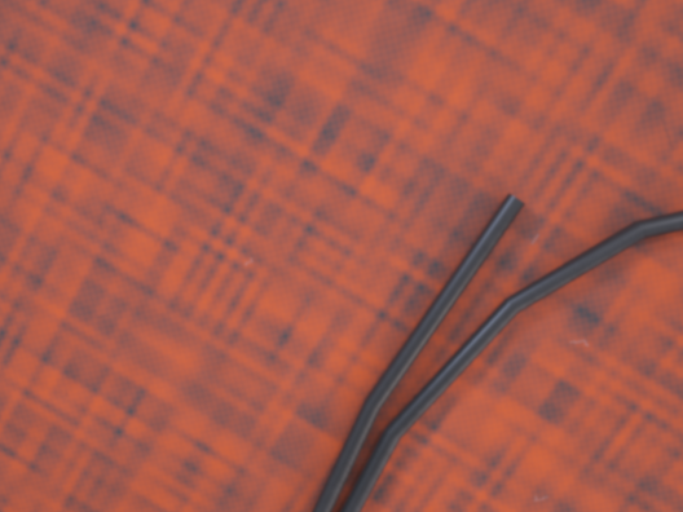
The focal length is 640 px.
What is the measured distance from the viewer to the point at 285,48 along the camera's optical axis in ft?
0.45

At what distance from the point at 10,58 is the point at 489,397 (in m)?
0.13

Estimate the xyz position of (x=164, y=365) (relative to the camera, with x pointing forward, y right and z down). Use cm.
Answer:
(14.9, -4.1, 2.6)

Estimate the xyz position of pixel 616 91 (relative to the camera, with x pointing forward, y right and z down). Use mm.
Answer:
(135, 57, -34)

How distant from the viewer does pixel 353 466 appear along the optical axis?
0.15m

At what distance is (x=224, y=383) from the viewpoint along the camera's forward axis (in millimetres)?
148

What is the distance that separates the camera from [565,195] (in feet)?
0.45

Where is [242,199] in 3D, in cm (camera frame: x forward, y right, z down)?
(14.2, -2.2, -1.2)

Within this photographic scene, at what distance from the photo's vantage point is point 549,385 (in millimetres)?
144

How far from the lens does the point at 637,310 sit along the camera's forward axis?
0.461ft

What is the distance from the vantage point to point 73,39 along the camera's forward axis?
140 mm

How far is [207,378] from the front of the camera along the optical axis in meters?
0.15

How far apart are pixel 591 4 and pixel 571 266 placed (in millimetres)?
54

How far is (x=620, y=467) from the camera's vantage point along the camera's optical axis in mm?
145

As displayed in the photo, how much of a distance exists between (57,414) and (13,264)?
3.7 centimetres
